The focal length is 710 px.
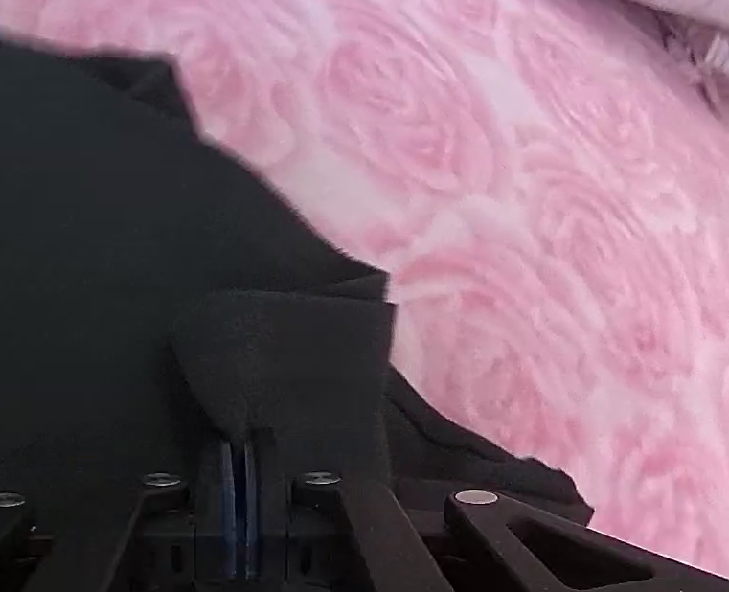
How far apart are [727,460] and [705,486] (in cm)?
3.2

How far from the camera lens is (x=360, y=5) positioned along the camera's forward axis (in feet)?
1.192

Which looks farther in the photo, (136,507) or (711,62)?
(711,62)

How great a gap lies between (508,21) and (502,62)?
0.201 feet

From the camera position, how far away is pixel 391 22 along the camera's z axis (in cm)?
36.9

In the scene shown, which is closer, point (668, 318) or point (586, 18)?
point (668, 318)

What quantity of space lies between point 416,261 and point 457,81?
0.459 ft

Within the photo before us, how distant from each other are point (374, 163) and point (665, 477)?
188mm

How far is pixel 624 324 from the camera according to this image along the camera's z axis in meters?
0.340

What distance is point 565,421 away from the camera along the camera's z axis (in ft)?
0.914

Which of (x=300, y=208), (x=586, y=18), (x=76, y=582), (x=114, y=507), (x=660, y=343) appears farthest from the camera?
(x=586, y=18)

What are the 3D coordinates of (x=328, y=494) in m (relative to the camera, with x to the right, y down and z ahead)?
(-0.004, 0.028, 0.100)

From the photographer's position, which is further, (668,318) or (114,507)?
(668,318)

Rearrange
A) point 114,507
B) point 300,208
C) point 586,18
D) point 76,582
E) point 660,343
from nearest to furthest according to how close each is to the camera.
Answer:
point 76,582 < point 114,507 < point 300,208 < point 660,343 < point 586,18

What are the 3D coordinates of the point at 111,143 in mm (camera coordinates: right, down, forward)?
(-67, -41, 184)

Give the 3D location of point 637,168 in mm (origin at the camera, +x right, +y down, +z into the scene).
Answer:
(184, -81, 450)

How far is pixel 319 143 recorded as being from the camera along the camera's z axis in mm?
283

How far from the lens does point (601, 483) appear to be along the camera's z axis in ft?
0.894

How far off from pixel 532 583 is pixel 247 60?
0.258 m

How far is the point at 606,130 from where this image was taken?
454 mm

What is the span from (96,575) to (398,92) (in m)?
0.296

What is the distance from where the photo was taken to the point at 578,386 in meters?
0.295

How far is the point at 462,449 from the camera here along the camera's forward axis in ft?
0.662
